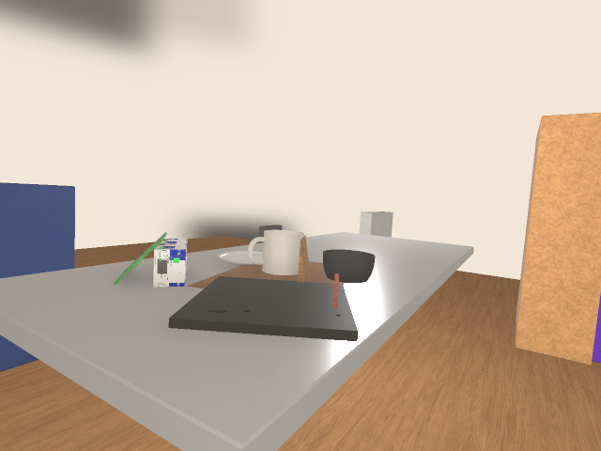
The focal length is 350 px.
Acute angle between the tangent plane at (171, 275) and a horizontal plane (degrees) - 90 deg
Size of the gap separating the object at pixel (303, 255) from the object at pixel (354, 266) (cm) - 2.8 cm
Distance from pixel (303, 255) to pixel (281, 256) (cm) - 7.6 cm
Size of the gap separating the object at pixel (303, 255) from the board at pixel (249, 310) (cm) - 0.7 cm
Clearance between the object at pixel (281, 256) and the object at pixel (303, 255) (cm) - 1.5 cm
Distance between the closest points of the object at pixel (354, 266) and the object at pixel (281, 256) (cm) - 4.4 cm
